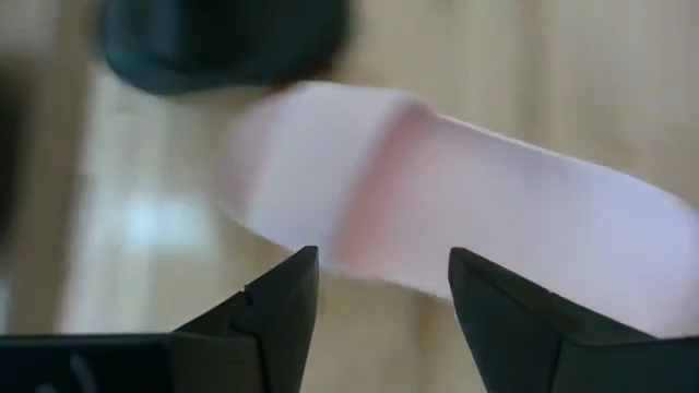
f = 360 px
(1) Is it untrue that the pink slide at pixel (x=363, y=176) is not left of the black slide at pixel (x=182, y=45)?
Solution: No.
(2) If the pink slide at pixel (x=363, y=176)'s image x-coordinate (increasing rightward) were mistakenly reported using the black slide at pixel (x=182, y=45)'s, would the value be too small or too large?
Solution: Too small.
